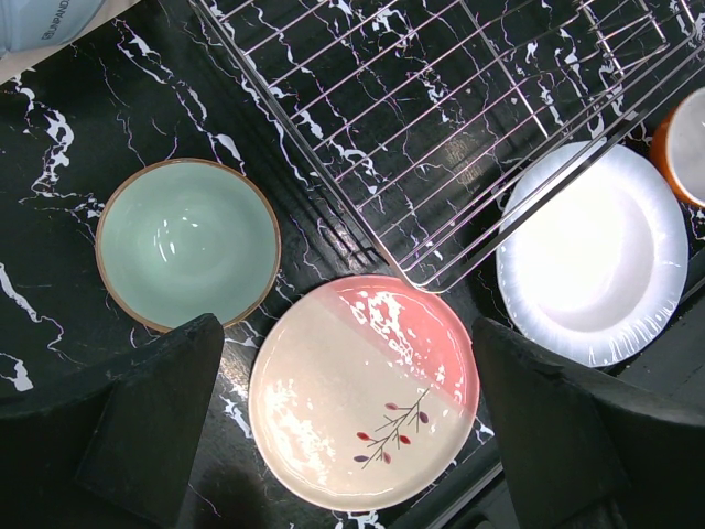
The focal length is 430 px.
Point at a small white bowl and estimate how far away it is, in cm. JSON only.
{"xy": [590, 272], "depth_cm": 42.2}
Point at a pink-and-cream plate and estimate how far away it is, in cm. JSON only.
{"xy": [366, 385], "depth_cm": 38.2}
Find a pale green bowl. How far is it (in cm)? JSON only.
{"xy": [190, 243], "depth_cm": 32.2}
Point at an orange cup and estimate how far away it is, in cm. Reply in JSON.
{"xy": [676, 153], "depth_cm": 44.6}
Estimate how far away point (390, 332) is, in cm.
38.5
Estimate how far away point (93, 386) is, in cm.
8.0
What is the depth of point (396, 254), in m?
0.392
